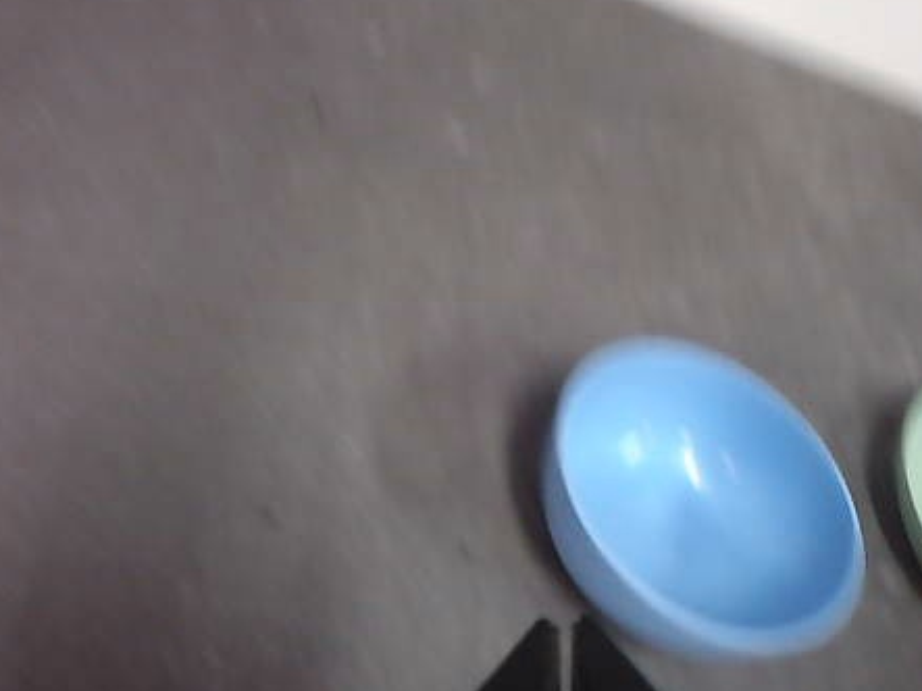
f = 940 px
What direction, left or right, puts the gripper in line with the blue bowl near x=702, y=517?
right
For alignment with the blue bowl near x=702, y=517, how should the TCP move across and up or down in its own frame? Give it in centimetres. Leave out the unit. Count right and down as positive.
5.7, 11.1
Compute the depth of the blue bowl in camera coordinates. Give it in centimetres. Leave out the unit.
40.7
